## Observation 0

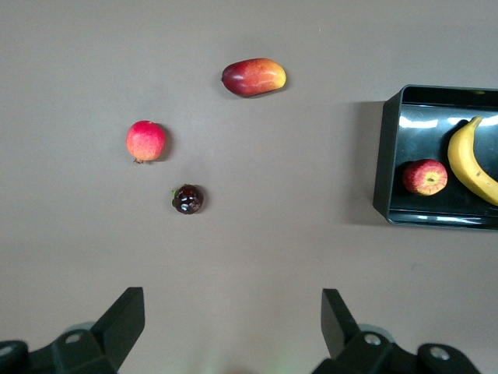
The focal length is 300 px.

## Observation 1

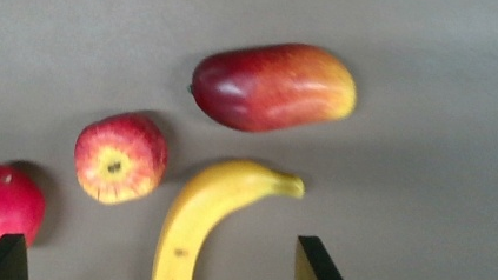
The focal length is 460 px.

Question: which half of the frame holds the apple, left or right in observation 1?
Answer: Left

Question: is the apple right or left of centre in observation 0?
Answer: Right

